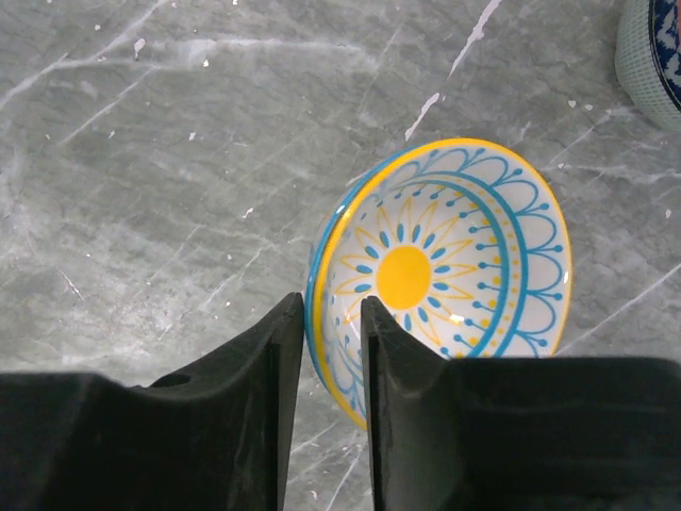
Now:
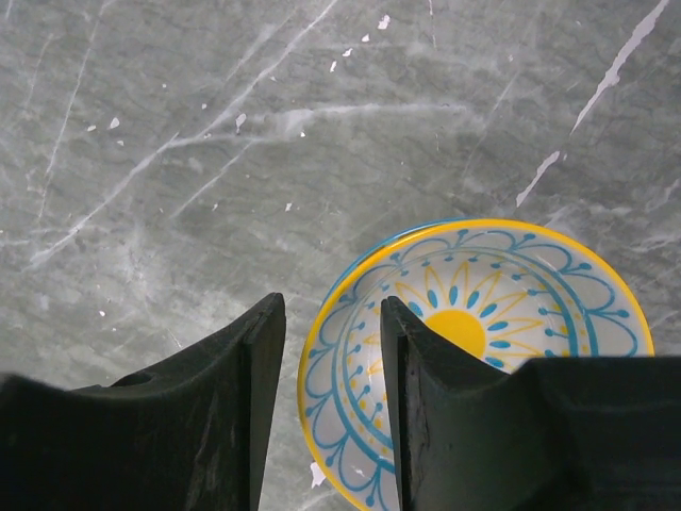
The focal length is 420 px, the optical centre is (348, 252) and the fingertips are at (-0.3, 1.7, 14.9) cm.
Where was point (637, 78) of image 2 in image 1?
[497, 35]
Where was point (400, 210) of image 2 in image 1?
[302, 141]
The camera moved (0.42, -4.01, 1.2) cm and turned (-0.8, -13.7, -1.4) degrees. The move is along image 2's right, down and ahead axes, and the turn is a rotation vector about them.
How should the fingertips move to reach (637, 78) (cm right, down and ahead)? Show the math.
In image 1: (497, 35)
Lens distortion: small
With the camera's turn undone = (497, 35) rotated by (0.8, 13.7, 1.4) degrees = (631, 4)
Shift in y = 4 - 78 = -74 px
Pixels from centre = 4 - 252 = -248 px
Depth = (focal length * move down - pixels from centre * move ahead) / shift = (420 * (-4.01) - (-248) * 1.2) / (-74) = (-1684.2 - (-297.6)) / (-74) = -1386.6 / (-74) = 18.7 cm
Right of the camera: about 13.1 cm
Down from the camera: about -7.8 cm
Offset = (right, down, depth) - fingertips = (13.1, -7.8, 18.7) - (-0.3, 1.7, 14.9) = (13.4, -9.5, 3.8) cm
Between the fingers? no
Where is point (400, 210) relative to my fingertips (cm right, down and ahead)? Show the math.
In image 1: (302, 141)
Lens distortion: small
With the camera's turn undone = (302, 141) rotated by (0.8, 13.7, 1.4) degrees = (406, 134)
Shift in y = 134 - 210 = -76 px
Pixels from centre = 134 - 252 = -118 px
Depth = (focal length * move down - pixels from centre * move ahead) / shift = (420 * (-4.01) - (-118) * 1.2) / (-76) = (-1684.2 - (-141.6)) / (-76) = -1542.6 / (-76) = 20.3 cm
Right of the camera = (x - centre x) * depth / focal length = (400 - 348) * 20.3 / 420 = 2.5 cm
Down from the camera = (y - centre y) * depth / focal length = (210 - 252) * 20.3 / 420 = -2.0 cm
Offset = (right, down, depth) - fingertips = (2.5, -2.0, 20.3) - (-0.3, 1.7, 14.9) = (2.8, -3.7, 5.4) cm
Between the fingers? no
